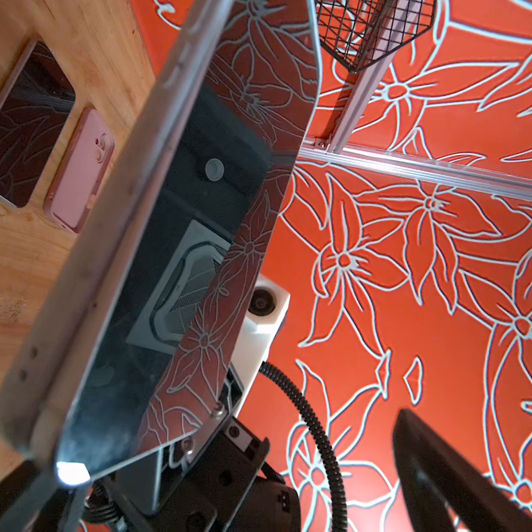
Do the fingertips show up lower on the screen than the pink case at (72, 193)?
Yes.
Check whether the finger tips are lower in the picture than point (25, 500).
No.
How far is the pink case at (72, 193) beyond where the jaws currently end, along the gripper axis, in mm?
The axial distance from the jaws to the pink case at (72, 193) is 322 mm.
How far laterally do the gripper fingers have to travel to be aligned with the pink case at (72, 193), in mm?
In the left-right direction, the pink case at (72, 193) is displaced from the claw by 214 mm to the left.
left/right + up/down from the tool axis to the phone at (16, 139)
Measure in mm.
The horizontal and vertical correction to target the phone at (16, 139) is 212 mm to the left and 53 mm up.
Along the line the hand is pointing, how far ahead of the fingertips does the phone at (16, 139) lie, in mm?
The remaining forward travel before the fingers are even with the phone at (16, 139) is 244 mm.
